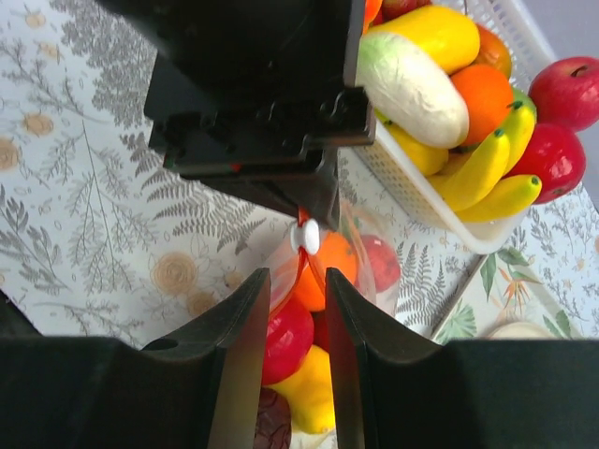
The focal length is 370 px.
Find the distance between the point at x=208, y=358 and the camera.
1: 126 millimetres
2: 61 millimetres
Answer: 2: 61 millimetres
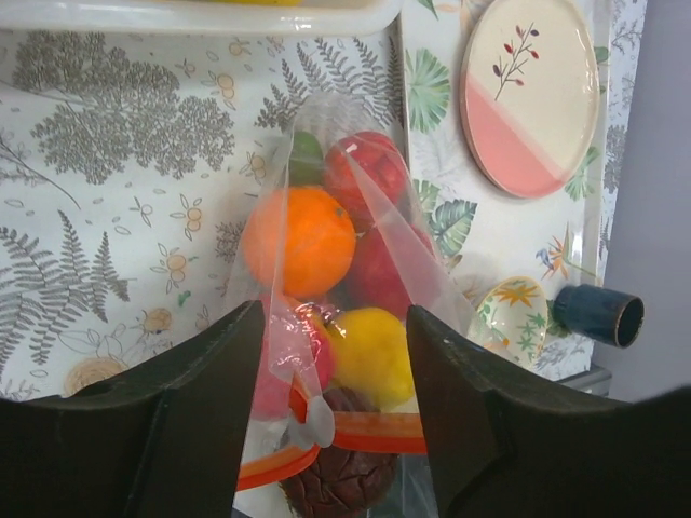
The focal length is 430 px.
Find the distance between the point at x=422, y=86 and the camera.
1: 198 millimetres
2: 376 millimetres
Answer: 2: 376 millimetres
